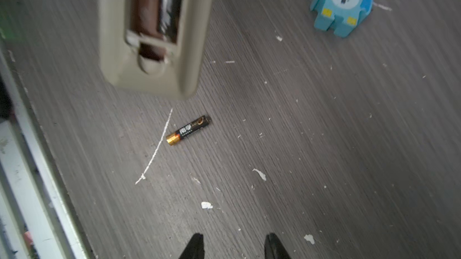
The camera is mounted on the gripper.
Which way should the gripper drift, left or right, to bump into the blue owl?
Right
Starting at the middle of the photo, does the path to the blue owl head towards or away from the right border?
Towards
